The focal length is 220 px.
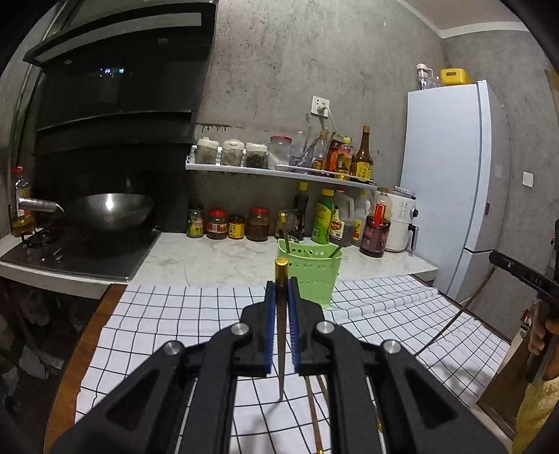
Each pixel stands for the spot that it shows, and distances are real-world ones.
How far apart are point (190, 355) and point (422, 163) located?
121.1 centimetres

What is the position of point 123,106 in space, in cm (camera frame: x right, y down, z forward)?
(-59.9, -49.8, 55.4)

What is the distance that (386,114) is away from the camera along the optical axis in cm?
92.5

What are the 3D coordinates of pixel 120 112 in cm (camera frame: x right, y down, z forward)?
(-61.4, -47.3, 55.9)

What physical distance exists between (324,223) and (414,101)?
35.74 inches

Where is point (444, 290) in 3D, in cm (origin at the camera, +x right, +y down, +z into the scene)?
(77.2, 25.9, 76.3)

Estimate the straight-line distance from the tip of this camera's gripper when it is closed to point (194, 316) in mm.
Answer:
322

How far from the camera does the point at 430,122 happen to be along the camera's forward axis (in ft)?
2.602

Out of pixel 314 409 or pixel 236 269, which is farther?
pixel 236 269

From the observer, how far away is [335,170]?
86.9 cm

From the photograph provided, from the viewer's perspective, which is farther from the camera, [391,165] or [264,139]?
[391,165]

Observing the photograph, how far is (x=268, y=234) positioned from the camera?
898mm

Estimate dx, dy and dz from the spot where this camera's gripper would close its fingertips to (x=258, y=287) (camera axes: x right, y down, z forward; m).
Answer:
(-0.052, 0.099, 0.414)

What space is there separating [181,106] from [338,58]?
0.771 meters

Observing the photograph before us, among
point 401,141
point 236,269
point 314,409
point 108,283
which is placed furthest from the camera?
point 401,141

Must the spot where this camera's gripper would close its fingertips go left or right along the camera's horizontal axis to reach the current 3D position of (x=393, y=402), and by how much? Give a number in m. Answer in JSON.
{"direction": "right", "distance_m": 0.032}

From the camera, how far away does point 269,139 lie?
82.9cm

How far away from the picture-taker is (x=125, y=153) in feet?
2.116

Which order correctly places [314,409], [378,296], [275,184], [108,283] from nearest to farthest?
[314,409] < [108,283] < [378,296] < [275,184]

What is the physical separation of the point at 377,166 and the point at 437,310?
79.4 centimetres

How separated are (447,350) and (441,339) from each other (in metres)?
0.041

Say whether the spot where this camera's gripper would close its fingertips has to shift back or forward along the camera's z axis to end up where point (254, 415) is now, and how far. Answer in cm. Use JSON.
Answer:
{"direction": "forward", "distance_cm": 7.4}

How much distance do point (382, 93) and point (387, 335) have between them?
1.146m

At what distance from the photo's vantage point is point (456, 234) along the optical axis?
0.722 meters

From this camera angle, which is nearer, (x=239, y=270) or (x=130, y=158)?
(x=239, y=270)

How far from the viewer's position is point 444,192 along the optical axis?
0.778 metres

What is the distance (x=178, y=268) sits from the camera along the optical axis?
0.566 meters
